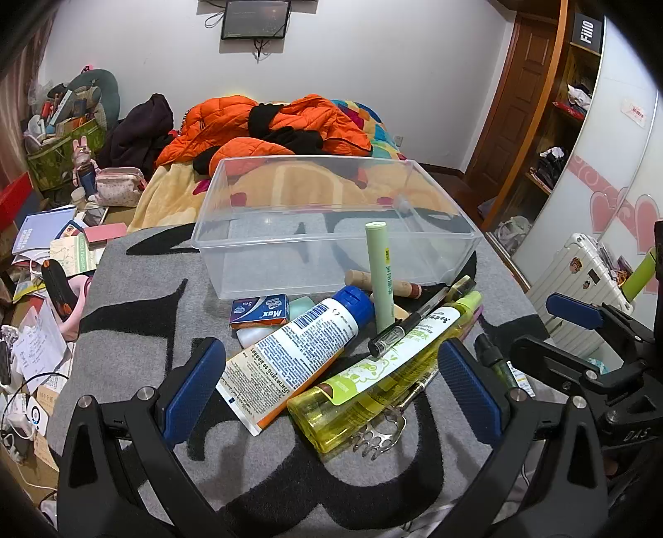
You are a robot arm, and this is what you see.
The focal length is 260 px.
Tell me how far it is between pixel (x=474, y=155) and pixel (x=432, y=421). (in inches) 101.3 in
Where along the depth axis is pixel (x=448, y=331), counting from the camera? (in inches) 7.6 in
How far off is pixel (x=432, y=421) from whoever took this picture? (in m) 0.164 m
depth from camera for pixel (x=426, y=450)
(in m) 0.146 m
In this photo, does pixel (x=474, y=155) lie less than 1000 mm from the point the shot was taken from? no
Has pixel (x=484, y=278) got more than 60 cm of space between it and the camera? no
